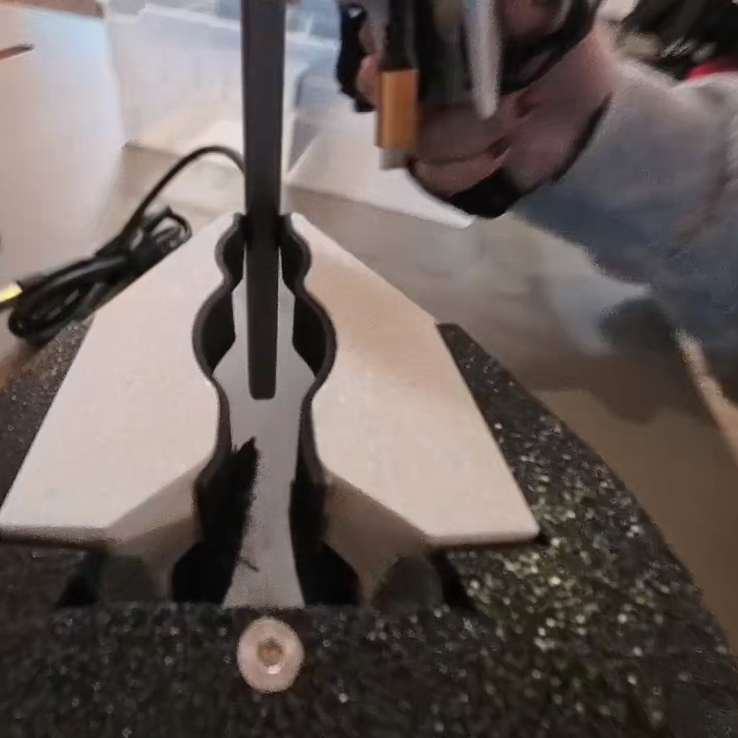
Q: Range to the spot at pixel [314, 186]?
A. 93.3 centimeters B. 38.2 centimeters C. 59.7 centimeters D. 145.8 centimeters
A: B
Q: Looking at this photo, what's the depth of the spot at pixel [134, 308]?
A. 9.1 centimeters B. 14.6 centimeters
A: A
Q: Can you tell how far the spot at pixel [429, 210] is from the camera?
A. 38.6 centimeters B. 23.7 centimeters C. 62.9 centimeters D. 102.5 centimeters
A: A
Q: What is the distance between the camera and the spot at pixel [192, 327]?
A. 9.0 centimeters B. 3.5 centimeters C. 5.6 centimeters
A: A
